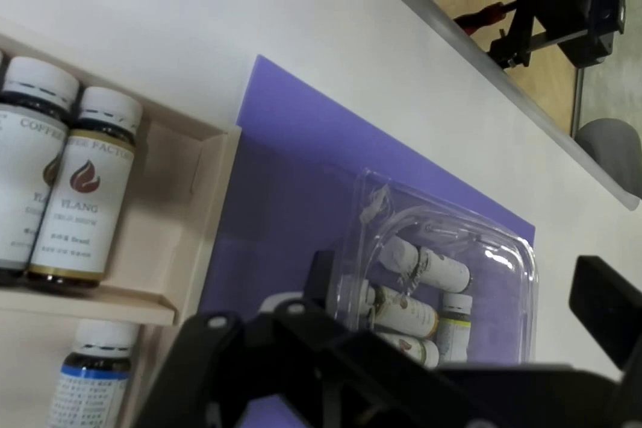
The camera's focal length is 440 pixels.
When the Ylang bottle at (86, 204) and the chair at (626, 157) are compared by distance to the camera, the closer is the Ylang bottle.
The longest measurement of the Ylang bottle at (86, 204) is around 7.7 cm.
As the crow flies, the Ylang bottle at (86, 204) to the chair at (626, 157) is 171.5 cm.
